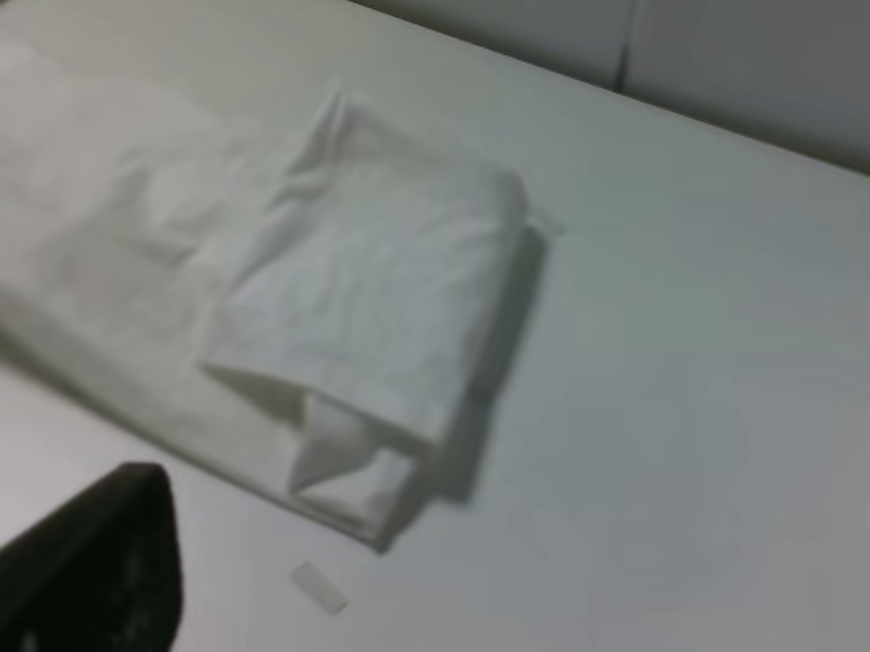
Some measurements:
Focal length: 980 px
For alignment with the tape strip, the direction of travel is left.
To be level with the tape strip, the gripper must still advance twenty-four centimetres.
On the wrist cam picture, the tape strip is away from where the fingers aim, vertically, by twenty-one centimetres down.
